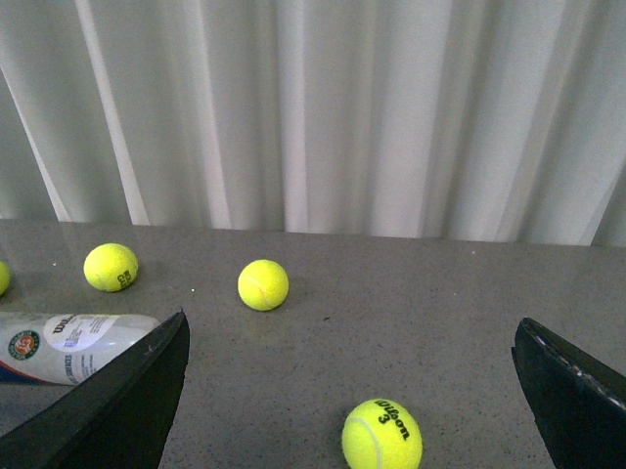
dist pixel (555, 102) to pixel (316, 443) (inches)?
24
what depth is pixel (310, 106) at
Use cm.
60
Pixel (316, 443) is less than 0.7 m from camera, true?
yes
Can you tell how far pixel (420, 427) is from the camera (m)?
0.38
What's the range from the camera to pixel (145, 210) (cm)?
72
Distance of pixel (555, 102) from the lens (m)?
0.60
